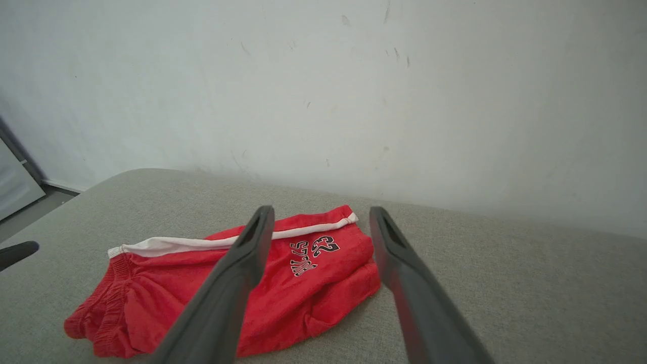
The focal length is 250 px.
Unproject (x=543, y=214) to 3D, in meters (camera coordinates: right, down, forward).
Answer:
(0.394, 0.058, 0.430)

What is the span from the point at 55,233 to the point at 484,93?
0.713 metres

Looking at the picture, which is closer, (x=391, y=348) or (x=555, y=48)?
(x=391, y=348)

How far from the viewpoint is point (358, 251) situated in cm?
28.2

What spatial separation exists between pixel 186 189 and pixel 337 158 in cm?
30.6

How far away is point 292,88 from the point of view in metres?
0.478

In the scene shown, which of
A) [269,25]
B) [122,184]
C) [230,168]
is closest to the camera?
[269,25]

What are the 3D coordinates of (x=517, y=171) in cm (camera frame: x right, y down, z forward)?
(32.8, -1.6, 41.0)

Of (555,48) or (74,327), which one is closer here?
(74,327)

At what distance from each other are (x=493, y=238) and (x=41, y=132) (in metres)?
1.639

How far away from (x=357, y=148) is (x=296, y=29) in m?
0.237

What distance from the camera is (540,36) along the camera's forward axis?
0.306 meters

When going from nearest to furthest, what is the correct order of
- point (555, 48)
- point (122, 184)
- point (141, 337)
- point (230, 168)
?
point (141, 337) < point (555, 48) < point (122, 184) < point (230, 168)

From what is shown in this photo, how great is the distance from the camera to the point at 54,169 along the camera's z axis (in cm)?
119.1

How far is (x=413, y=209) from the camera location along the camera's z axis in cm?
39.1

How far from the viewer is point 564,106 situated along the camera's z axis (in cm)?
33.7

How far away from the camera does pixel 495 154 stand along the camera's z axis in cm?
40.9

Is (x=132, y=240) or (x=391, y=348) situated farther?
(x=132, y=240)

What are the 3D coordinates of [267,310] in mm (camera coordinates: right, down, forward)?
(-52, 122, 235)

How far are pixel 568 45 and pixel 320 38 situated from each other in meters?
0.341

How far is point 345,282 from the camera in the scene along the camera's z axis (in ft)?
0.818

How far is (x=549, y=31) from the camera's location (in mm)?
300

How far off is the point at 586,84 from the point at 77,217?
816 millimetres
